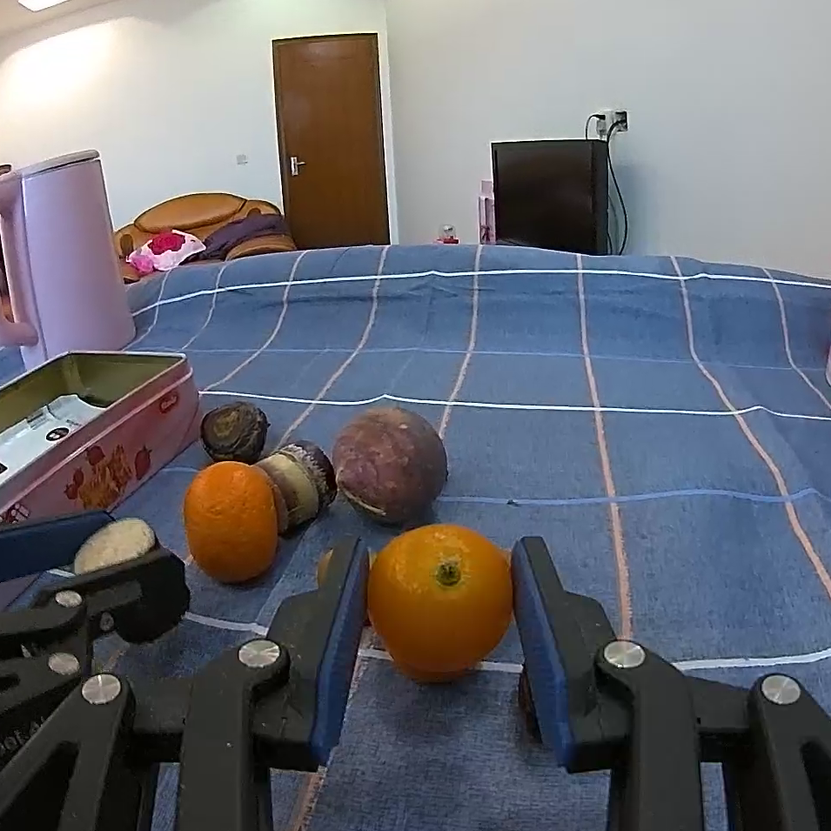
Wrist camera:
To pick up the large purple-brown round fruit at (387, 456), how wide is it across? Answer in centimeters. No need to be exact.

5 centimeters, roughly.

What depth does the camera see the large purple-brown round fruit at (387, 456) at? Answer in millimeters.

211 millimeters from the camera.

